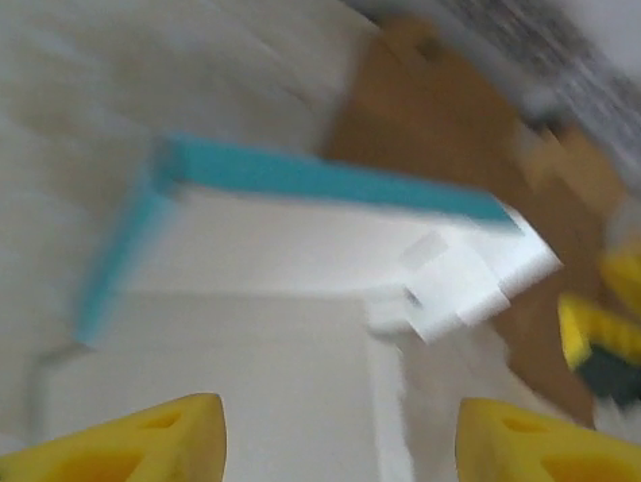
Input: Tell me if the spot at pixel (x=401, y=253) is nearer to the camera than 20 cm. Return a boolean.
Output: False
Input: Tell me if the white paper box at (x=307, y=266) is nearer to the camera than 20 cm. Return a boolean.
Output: False
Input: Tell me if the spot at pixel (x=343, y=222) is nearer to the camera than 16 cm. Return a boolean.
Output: False
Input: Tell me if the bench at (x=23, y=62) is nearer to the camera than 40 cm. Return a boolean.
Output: True
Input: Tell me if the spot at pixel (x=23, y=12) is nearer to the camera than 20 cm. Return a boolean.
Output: False
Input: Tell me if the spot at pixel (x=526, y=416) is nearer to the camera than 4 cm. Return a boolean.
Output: False
